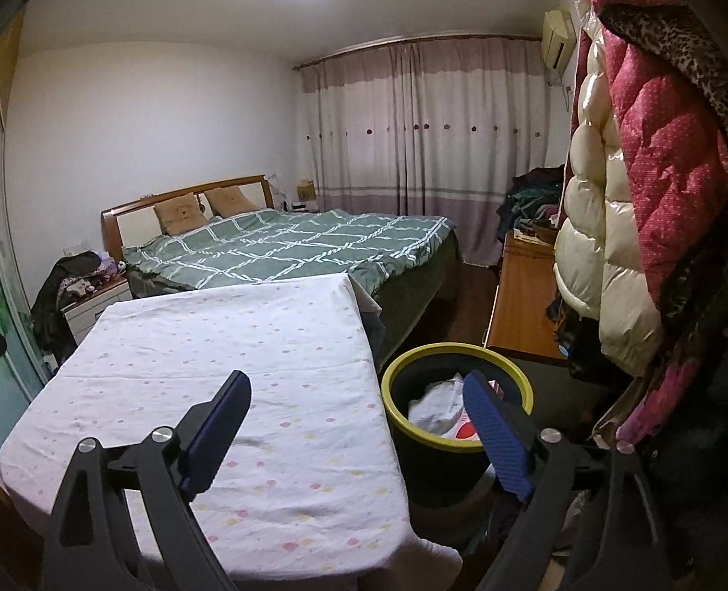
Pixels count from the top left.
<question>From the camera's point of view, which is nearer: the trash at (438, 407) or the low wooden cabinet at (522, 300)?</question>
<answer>the trash</answer>
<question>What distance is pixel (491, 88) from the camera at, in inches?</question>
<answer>88 in</answer>
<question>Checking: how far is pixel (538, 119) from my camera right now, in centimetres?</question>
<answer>218 cm</answer>
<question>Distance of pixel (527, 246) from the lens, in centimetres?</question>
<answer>160 cm</answer>
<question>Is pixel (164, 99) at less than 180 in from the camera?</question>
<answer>yep</answer>
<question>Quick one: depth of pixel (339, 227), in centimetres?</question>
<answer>216 cm</answer>
